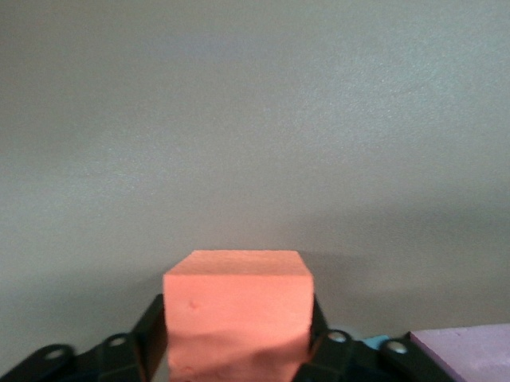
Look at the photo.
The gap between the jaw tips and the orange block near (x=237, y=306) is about 1.5 in.
